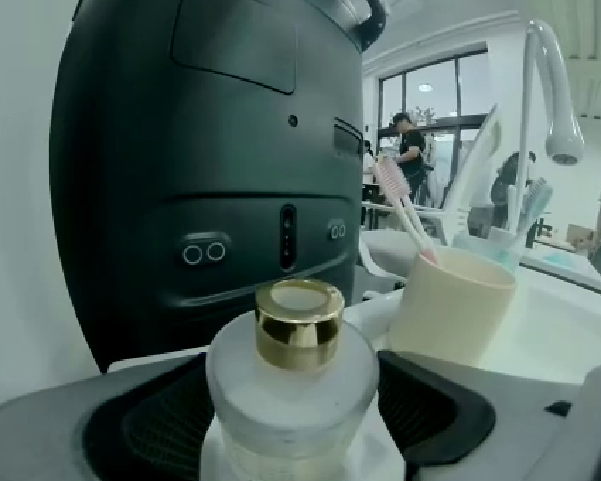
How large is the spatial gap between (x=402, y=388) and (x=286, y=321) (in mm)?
61

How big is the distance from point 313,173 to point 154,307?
265mm

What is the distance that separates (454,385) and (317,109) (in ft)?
1.100

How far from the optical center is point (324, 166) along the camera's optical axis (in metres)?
0.320

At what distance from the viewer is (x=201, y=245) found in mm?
213

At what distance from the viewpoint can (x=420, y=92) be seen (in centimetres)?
462.5

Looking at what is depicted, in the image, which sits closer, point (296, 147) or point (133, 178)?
point (133, 178)

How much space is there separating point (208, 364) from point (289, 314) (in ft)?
0.163

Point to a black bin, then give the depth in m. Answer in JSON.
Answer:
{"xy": [215, 132], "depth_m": 0.199}

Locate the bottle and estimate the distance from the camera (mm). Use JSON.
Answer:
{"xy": [294, 388], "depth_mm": 75}

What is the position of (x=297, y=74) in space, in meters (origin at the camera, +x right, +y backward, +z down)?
(-0.004, -0.248, -0.225)

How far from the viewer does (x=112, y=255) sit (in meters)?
0.160

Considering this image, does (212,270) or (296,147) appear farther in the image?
(296,147)

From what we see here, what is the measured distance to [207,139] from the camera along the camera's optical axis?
196mm

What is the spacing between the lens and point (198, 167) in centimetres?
19.7

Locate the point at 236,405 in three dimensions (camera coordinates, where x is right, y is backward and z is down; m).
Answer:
(-0.026, -0.071, 0.067)

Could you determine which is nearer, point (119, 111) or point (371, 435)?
point (371, 435)

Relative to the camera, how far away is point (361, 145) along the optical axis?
0.403 meters

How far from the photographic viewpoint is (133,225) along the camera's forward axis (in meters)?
0.169
